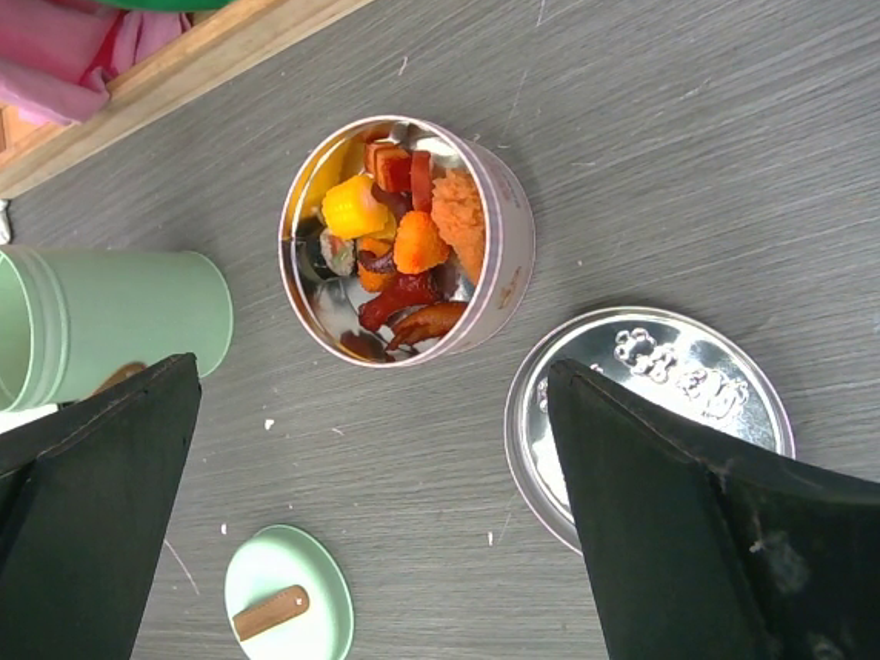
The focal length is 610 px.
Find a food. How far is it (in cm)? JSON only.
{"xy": [420, 248], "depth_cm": 33.4}
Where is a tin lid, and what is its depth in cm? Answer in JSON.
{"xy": [659, 353], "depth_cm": 30.7}
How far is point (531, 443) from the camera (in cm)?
34.5
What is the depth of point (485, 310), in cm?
30.8
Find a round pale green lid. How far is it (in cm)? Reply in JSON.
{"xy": [280, 559], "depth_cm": 42.7}
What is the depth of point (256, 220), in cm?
45.8
